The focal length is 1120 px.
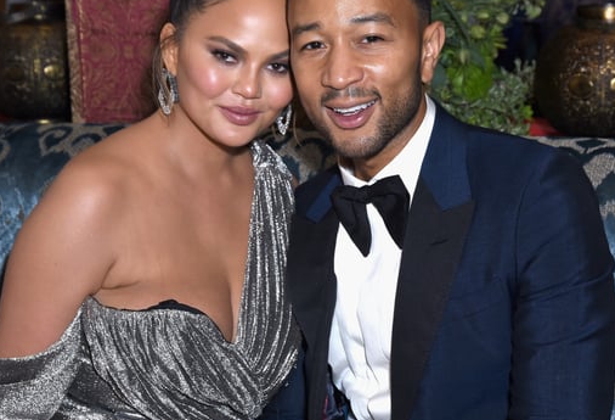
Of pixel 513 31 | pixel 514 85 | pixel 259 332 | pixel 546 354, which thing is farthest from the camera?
pixel 513 31

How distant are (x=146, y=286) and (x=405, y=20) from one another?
0.63 metres

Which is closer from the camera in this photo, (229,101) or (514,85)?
(229,101)

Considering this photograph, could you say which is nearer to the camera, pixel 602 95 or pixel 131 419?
pixel 131 419

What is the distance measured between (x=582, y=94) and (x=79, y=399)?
1.20 m

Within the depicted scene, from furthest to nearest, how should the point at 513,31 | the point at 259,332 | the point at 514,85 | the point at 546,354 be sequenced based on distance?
the point at 513,31, the point at 514,85, the point at 259,332, the point at 546,354

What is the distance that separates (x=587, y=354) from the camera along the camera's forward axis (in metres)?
1.70

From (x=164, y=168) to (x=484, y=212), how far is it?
0.58 metres

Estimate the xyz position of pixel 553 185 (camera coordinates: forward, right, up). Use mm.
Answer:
(1770, 389, 38)

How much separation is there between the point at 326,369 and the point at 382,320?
0.15m

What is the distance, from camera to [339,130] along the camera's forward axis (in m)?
1.85

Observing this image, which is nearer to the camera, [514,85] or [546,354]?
[546,354]

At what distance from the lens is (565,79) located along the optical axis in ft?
7.75

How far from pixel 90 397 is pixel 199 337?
0.22m

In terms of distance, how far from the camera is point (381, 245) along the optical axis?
6.35 feet

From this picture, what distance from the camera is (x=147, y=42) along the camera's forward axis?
2.58 m

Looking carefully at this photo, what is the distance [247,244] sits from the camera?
2109 mm

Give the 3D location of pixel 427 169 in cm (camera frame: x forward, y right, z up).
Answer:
(188, 20, 7)

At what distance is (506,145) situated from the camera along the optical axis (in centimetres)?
187

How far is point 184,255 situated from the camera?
6.50ft

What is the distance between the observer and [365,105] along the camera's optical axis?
183 cm

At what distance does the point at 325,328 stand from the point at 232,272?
217mm

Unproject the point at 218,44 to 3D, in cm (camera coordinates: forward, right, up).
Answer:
(193, -15, 29)
